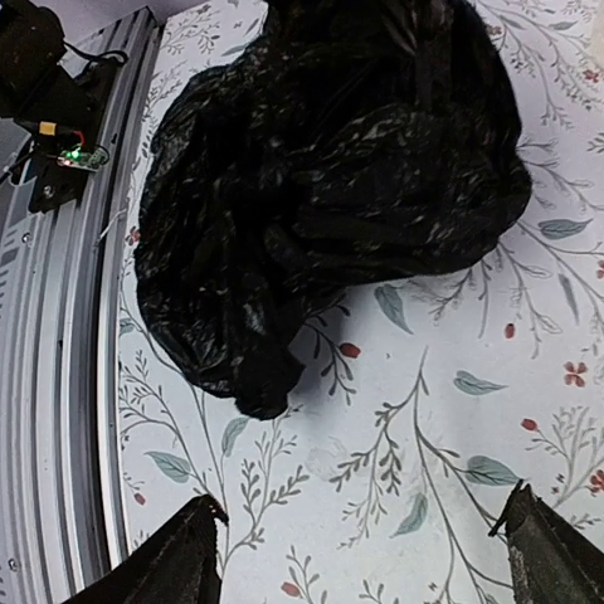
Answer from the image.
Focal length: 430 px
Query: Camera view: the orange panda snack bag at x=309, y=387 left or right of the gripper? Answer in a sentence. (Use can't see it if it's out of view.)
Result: can't see it
